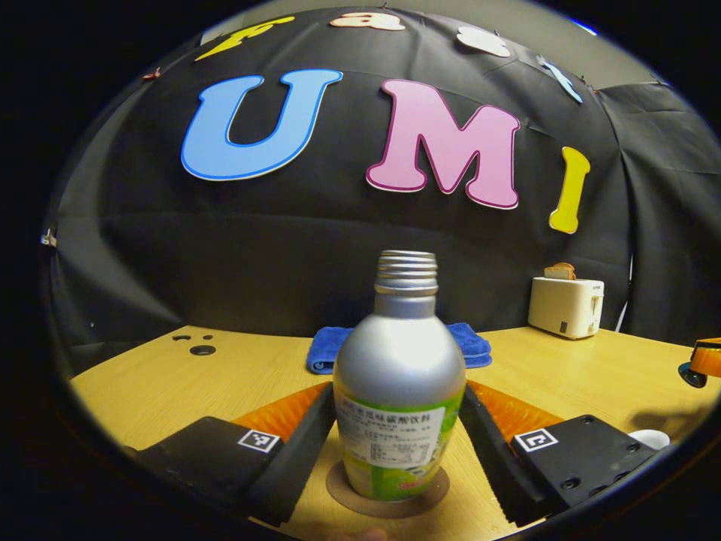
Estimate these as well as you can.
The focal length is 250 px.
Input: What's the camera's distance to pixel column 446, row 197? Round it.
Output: around 43 cm
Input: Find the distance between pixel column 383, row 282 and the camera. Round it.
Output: around 10 cm
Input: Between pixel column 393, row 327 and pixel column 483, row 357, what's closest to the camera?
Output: pixel column 393, row 327
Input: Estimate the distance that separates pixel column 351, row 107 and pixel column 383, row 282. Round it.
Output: around 44 cm
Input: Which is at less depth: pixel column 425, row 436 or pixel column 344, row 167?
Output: pixel column 425, row 436
